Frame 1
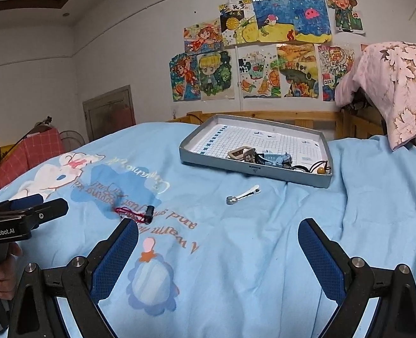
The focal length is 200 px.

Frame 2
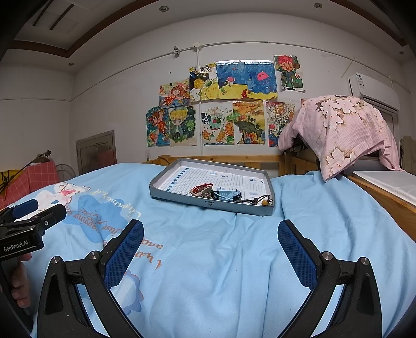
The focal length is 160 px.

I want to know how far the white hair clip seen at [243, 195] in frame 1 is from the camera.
It's 35.8 centimeters away.
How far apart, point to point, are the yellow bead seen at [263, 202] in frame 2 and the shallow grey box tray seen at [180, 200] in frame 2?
That's roughly 22.3 centimeters.
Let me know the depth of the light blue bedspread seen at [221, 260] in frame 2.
Maybe 23.3 centimeters.
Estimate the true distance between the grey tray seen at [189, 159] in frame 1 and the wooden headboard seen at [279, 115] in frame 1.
I get 91.1 centimeters.
